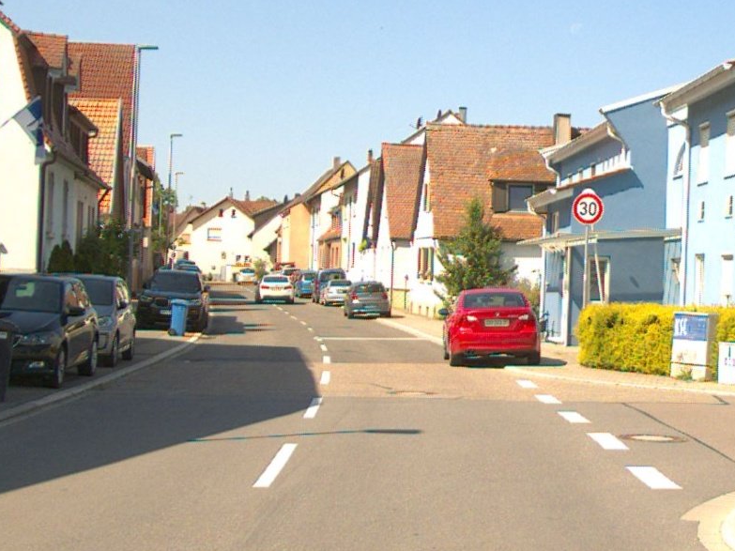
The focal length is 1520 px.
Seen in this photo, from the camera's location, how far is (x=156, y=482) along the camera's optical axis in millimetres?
12121

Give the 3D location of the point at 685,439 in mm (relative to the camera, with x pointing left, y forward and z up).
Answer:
(-3372, 15844, -1668)

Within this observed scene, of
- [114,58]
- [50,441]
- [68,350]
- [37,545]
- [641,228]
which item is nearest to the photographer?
[37,545]

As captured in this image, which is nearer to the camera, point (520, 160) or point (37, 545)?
point (37, 545)

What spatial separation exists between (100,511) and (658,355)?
56.7ft

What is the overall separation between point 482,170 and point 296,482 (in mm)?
50958

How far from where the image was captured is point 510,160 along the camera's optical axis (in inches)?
2458

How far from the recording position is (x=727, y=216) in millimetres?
30450

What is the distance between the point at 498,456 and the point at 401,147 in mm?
64338

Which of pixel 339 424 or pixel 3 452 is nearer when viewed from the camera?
pixel 3 452

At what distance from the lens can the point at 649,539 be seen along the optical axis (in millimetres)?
9542

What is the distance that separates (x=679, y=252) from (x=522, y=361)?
8.72 m

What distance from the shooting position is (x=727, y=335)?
980 inches

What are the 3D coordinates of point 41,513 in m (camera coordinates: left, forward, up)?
(2.14, 10.42, -1.51)

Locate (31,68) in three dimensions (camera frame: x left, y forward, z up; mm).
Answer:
(9357, 44210, 5566)

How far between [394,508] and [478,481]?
1.70 metres

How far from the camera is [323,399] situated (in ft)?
67.1

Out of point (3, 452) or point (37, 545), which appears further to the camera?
point (3, 452)

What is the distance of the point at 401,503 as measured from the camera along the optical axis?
431 inches

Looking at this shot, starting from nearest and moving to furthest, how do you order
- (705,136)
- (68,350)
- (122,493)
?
(122,493) < (68,350) < (705,136)

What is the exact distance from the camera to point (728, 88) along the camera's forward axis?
30686 millimetres

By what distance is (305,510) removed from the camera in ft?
34.8

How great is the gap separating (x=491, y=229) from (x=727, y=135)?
97.5 ft
